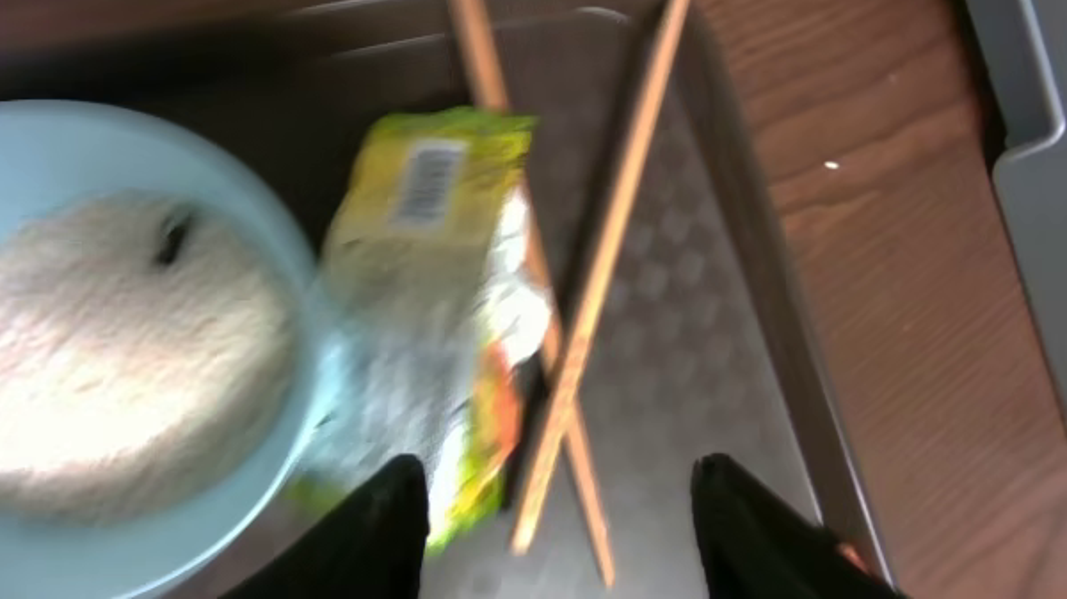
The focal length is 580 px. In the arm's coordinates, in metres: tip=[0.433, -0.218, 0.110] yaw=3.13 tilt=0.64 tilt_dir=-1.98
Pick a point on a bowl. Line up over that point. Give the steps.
Bowl: at (73, 151)
Spot straight below the gripper: (487, 427)
Error right in the picture ≈ -0.112 m
Error up in the picture ≈ 0.073 m
Picture right, in the arm's axes = (cos(yaw), sin(yaw)) = (cos(3.13), sin(3.13)) = (-1.000, 0.012)
Picture up, in the arm's axes = (-sin(yaw), cos(yaw)) = (-0.012, -1.000)
Move = error right × picture right + error up × picture up = -0.112 × (-1.000, 0.012) + 0.073 × (-0.012, -1.000) = (0.111, -0.074) m
Target = tip + move = (0.433, -0.218) + (0.111, -0.074) = (0.544, -0.292) m
Length of the move = √(0.111² + (-0.074)²) = 0.133 m
Lined up already (within 0.02 m)? 0.133 ≥ 0.02, so no
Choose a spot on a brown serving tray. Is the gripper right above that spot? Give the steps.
Brown serving tray: at (706, 384)
Spot straight below the gripper: (487, 427)
Error right in the picture ≈ 0.095 m
Error up in the picture ≈ 0.009 m
Picture right, in the arm's axes = (cos(yaw), sin(yaw)) = (cos(3.13), sin(3.13)) = (-1.000, 0.012)
Picture up, in the arm's axes = (-sin(yaw), cos(yaw)) = (-0.012, -1.000)
Move = error right × picture right + error up × picture up = 0.095 × (-1.000, 0.012) + 0.009 × (-0.012, -1.000) = (-0.095, -0.008) m
Target = tip + move = (0.433, -0.218) + (-0.095, -0.008) = (0.338, -0.226) m
Length of the move = √((-0.095)² + (-0.008)²) = 0.095 m
Lined up (within 0.02 m)? 0.095 ≥ 0.02, so no
